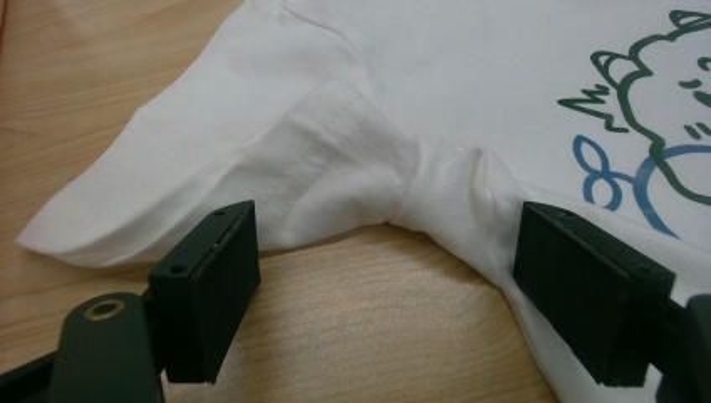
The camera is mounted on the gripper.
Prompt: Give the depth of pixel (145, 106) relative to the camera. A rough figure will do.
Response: 5 in.

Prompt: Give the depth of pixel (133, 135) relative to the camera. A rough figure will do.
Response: 5 in.

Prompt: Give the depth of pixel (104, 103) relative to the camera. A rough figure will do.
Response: 6 in.

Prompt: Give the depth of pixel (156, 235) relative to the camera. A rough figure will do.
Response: 4 in.

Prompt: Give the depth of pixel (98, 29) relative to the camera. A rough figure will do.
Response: 7 in.

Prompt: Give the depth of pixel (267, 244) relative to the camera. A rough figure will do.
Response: 4 in.

